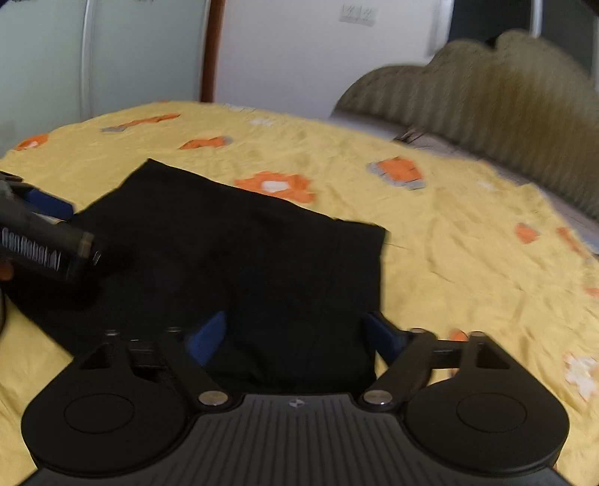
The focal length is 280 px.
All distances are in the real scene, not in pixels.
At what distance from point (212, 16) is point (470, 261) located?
1691mm

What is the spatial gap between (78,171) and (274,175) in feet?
0.983

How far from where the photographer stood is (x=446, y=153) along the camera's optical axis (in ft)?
2.863

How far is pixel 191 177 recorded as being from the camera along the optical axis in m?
0.258

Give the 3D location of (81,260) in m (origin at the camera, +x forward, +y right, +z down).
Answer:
(0.122, -0.119, 0.005)

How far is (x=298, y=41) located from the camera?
114.7cm

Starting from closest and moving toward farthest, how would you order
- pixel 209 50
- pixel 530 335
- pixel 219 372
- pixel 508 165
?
pixel 219 372 → pixel 530 335 → pixel 508 165 → pixel 209 50

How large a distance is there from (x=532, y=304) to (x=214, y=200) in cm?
34.1

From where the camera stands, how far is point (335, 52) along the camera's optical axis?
1.136 meters

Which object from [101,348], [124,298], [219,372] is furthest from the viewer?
[124,298]

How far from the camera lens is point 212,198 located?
0.234 metres

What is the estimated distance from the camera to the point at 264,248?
18.5 centimetres

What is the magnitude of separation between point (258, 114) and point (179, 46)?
0.898 m

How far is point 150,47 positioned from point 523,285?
145.9 centimetres

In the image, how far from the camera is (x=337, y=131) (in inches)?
25.59

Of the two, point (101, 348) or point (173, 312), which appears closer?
point (101, 348)

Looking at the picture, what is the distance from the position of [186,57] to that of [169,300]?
1.524 meters

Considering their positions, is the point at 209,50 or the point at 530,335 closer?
the point at 530,335

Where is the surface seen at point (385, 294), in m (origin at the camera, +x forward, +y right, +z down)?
(0.212, 0.071, 0.035)

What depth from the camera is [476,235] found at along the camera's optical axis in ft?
1.047

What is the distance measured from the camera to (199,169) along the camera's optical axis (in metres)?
0.349

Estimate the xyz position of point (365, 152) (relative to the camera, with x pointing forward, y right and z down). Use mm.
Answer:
(528, 138, -196)

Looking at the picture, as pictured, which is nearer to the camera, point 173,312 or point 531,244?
point 173,312
